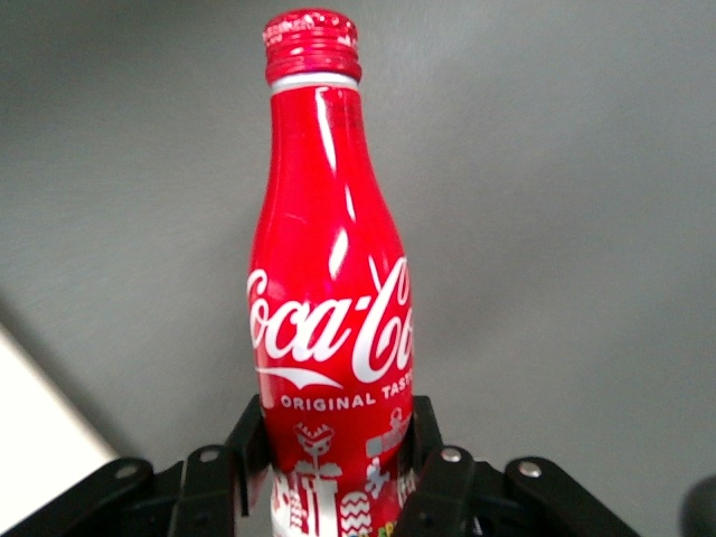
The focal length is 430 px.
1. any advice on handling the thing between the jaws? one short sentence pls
Grip it gently but firmly around the body and keep it upright so it doesn't slip or get dented.
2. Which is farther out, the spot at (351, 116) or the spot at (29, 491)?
The spot at (29, 491) is the farther one.
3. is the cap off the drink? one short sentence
No, the red cap is still on.
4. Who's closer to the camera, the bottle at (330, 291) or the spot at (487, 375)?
It's the bottle at (330, 291).
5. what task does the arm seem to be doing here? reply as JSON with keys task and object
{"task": "grasping or holding", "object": "red Coca-Cola bottle"}
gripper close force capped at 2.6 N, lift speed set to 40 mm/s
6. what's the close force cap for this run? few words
2.6 N
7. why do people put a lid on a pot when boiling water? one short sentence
It traps heat so the water boils faster.
